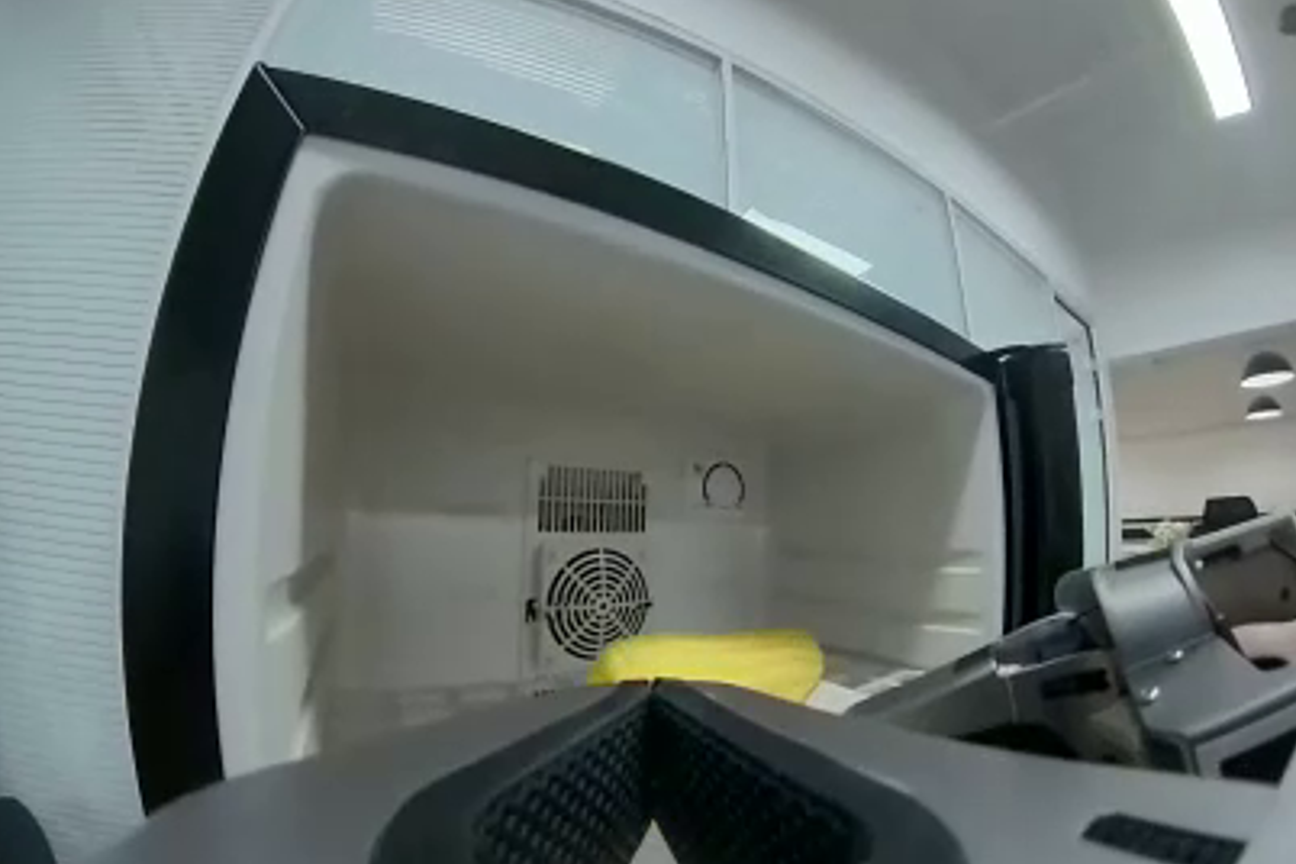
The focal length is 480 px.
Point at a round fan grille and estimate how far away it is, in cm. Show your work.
Position in the image: (588, 594)
Endpoints: (548, 628), (643, 573)
Apparent size = sqrt((643 - 548)^2 + (628 - 573)^2) = 110 px
Real size: about 7.8 cm
Depth = focal length * real size / apparent size = 480 * 7.8 / 110 = 34.0 cm
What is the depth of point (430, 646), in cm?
27.1
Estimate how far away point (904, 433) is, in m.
0.319
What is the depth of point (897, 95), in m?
1.596
